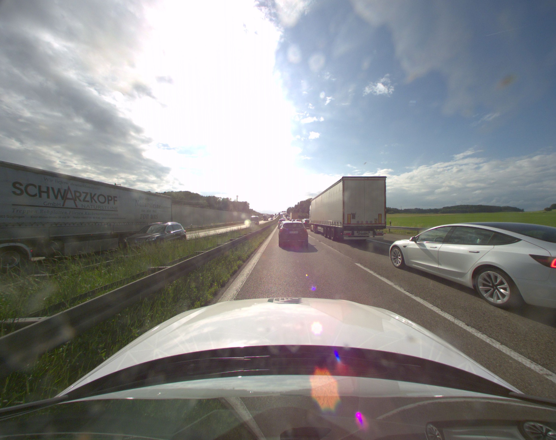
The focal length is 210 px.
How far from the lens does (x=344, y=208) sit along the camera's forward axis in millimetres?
12394

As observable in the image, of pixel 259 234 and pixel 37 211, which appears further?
pixel 259 234

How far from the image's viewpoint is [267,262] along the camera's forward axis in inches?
300

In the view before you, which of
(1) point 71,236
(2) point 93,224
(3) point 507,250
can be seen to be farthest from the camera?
(2) point 93,224

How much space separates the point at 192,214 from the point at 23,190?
169 ft

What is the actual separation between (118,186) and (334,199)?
45.6 feet

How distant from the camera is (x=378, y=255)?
341 inches

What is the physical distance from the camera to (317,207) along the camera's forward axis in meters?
20.9

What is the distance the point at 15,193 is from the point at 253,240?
10036mm

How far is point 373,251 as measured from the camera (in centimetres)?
970

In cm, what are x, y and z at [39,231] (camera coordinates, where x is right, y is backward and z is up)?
(-1012, -870, -51)

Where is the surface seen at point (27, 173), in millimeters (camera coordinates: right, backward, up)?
(-10247, -8383, 1782)

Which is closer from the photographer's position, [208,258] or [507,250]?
[507,250]

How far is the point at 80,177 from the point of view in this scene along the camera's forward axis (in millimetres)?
10467

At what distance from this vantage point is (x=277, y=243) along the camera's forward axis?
537 inches

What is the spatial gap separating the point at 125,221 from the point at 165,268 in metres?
12.6

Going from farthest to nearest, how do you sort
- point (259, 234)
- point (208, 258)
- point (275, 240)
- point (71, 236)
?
point (259, 234) > point (275, 240) > point (71, 236) > point (208, 258)

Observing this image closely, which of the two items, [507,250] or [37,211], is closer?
[507,250]

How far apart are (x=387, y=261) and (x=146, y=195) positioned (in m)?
16.6

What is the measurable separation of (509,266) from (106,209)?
1632 centimetres

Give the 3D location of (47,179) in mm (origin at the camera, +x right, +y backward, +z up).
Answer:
(-10201, -9046, 1700)

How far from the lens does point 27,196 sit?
827cm

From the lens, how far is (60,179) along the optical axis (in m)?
9.54
